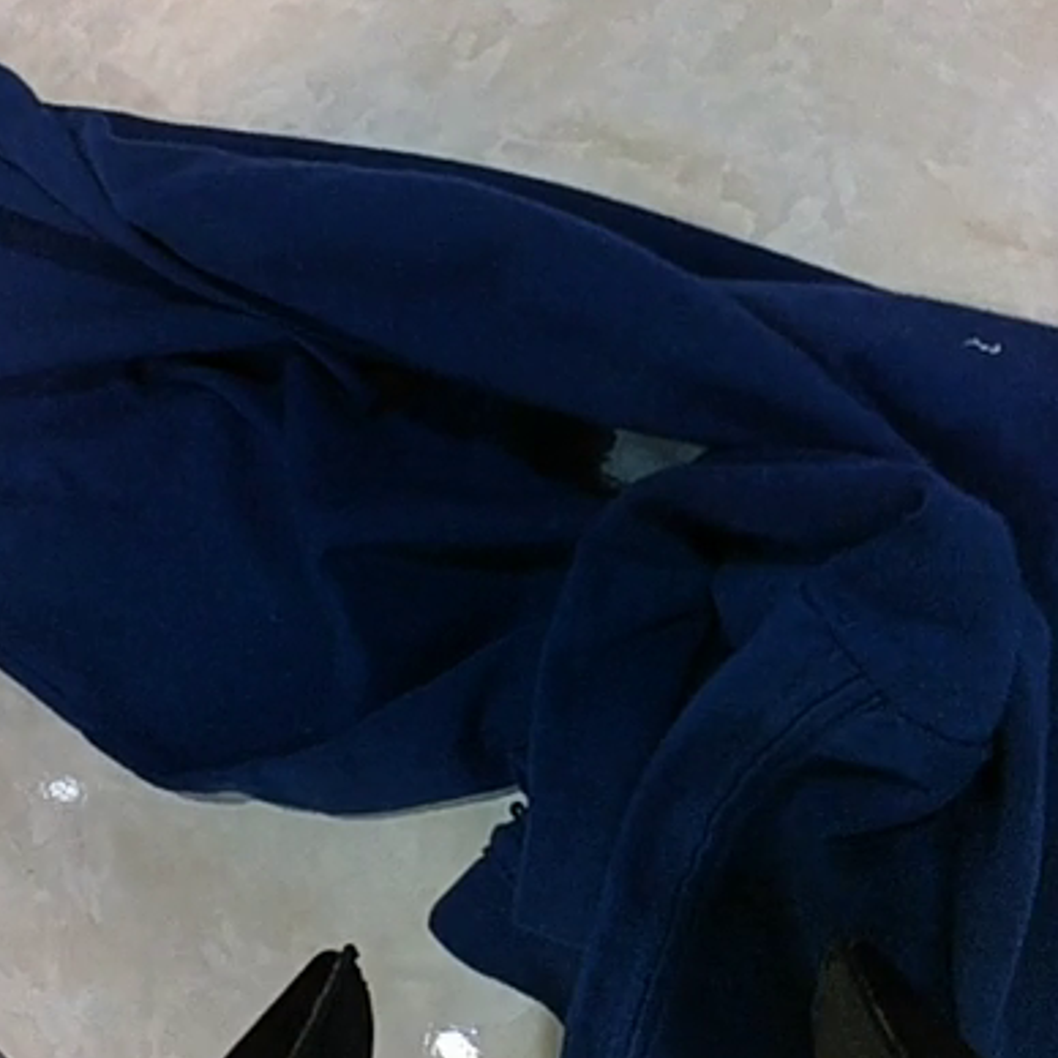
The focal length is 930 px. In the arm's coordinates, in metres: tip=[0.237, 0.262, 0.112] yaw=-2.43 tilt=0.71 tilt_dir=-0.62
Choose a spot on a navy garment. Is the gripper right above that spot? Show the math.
Navy garment: pixel (879, 672)
Going straight down, the gripper lands at: (641, 937)
Offset right in the picture ≈ 0.034 m
Offset up in the picture ≈ 0.037 m
Picture right, in the arm's axes = (cos(yaw), sin(yaw)) = (cos(-2.43), sin(-2.43)) = (-0.757, -0.653)
Picture up, in the arm's axes = (-sin(yaw), cos(yaw)) = (0.653, -0.757)
Move = offset right * picture right + offset up * picture up = 0.034 * (-0.757, -0.653) + 0.037 * (0.653, -0.757) = (-0.002, -0.050) m
New position = tip + move = (0.237, 0.262) + (-0.002, -0.050) = (0.235, 0.212) m
Distance to move = sqrt((-0.002)^2 + (-0.050)^2) = 0.050 m
Lined up (within 0.02 m)? 0.050 >= 0.02, so no
